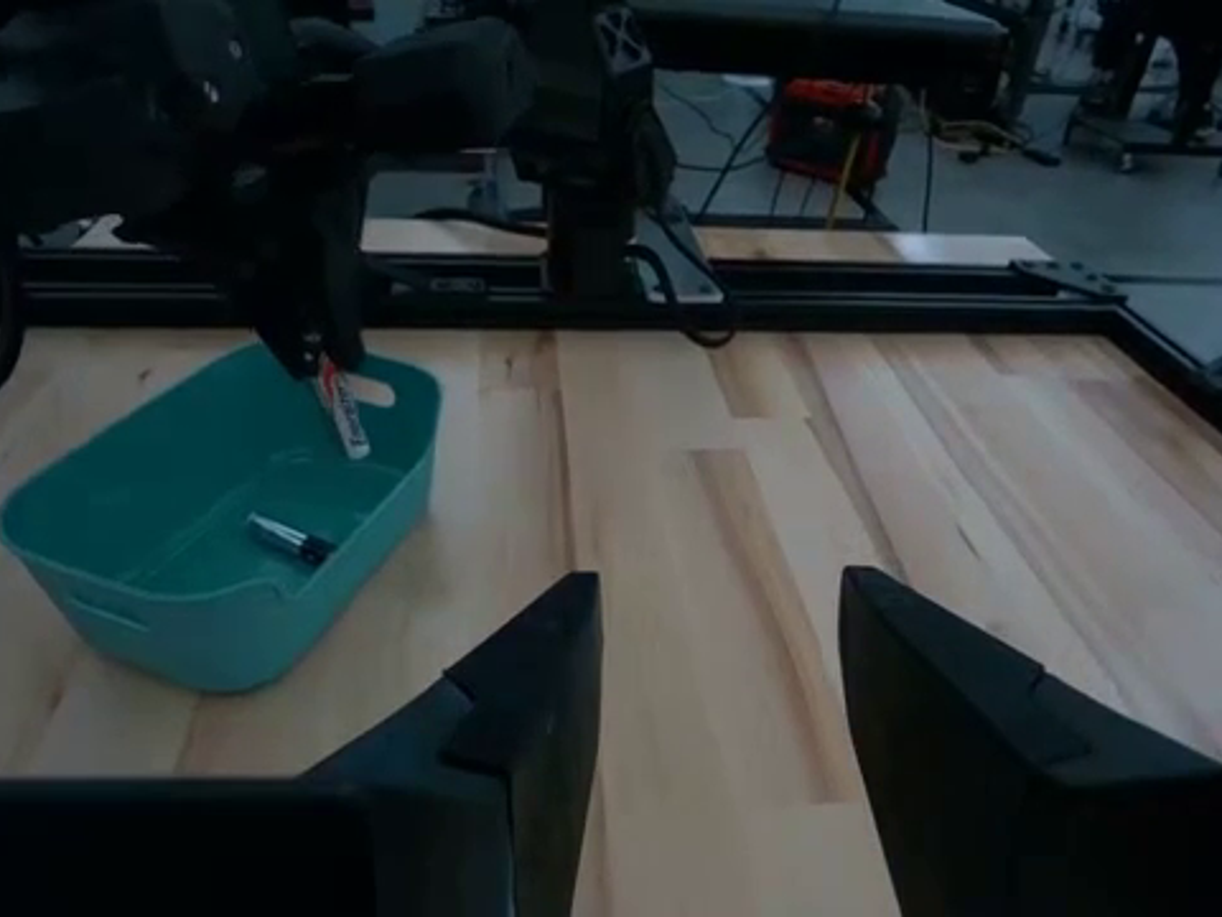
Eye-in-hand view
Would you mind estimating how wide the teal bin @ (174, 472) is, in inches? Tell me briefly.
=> In reality, the teal bin @ (174, 472) is 6.3 inches wide.
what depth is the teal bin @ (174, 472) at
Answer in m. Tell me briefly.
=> The distance between the lens and the teal bin @ (174, 472) is 0.339 meters.
